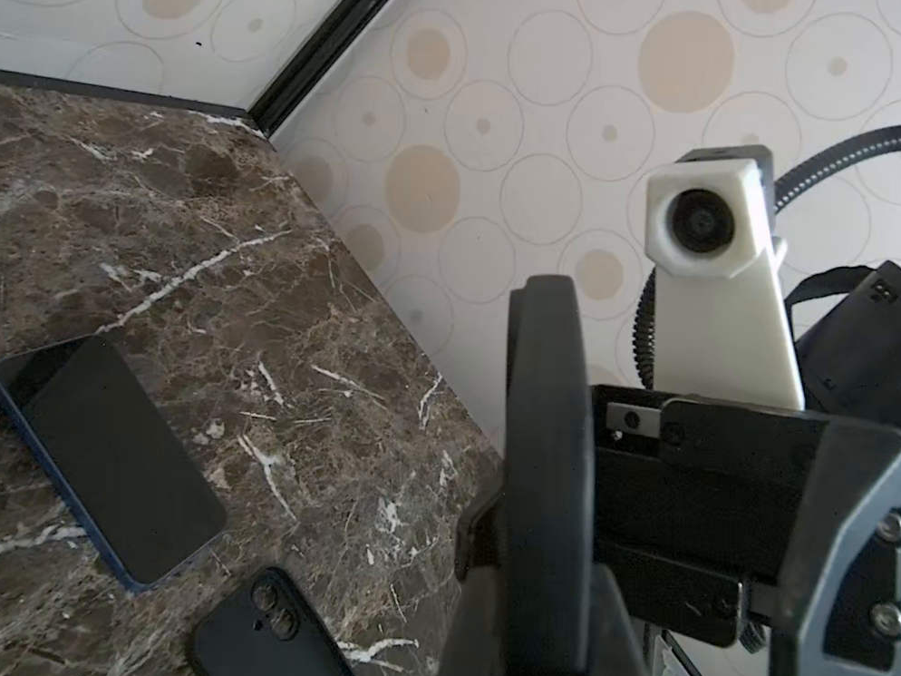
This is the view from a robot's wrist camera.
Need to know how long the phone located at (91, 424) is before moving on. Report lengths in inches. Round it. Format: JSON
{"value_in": 6}
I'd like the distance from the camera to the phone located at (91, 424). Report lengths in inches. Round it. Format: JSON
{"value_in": 14}
